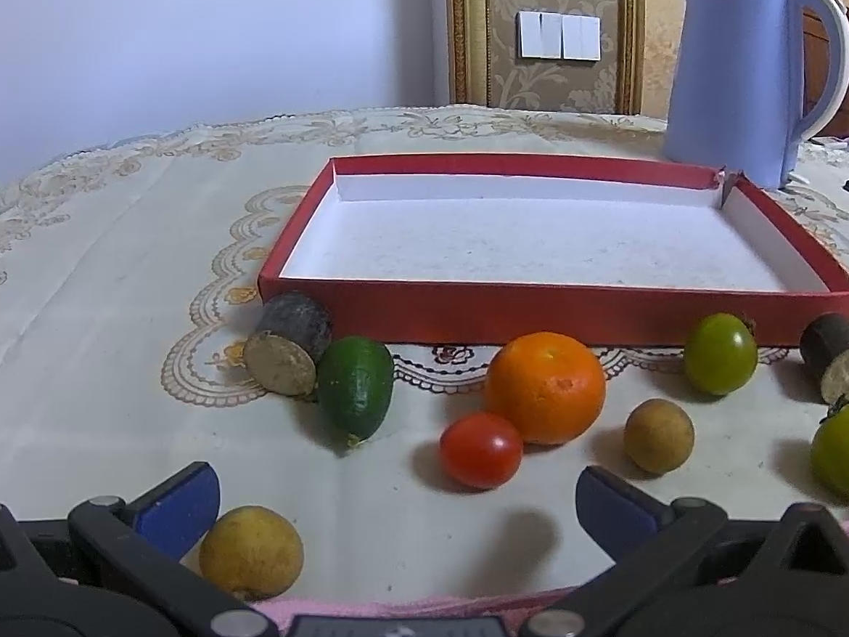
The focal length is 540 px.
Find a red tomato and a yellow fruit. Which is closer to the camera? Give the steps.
Red tomato: pixel (480, 449), depth ≈ 16.6 cm
Yellow fruit: pixel (250, 550), depth ≈ 13.2 cm
Comparison: 13.2 < 16.6
Closer: yellow fruit
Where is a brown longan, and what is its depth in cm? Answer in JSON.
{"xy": [659, 436], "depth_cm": 16.5}
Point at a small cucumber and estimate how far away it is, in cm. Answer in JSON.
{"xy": [356, 387], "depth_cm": 18.7}
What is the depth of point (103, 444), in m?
0.19
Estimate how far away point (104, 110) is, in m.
0.82
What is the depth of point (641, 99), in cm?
96.8
